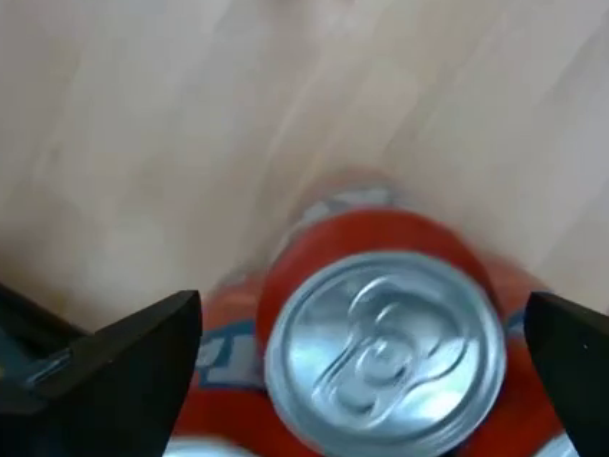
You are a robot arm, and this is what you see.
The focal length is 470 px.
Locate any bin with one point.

not in the image

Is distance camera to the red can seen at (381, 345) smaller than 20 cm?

yes

